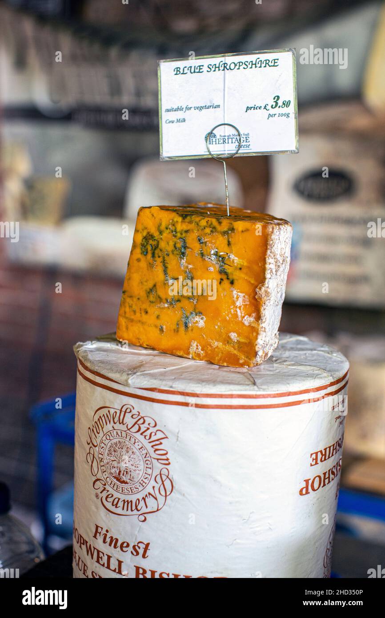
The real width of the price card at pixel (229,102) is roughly 11 cm.
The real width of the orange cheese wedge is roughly 12 cm.
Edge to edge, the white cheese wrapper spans 19 cm.
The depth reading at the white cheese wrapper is 61 cm.
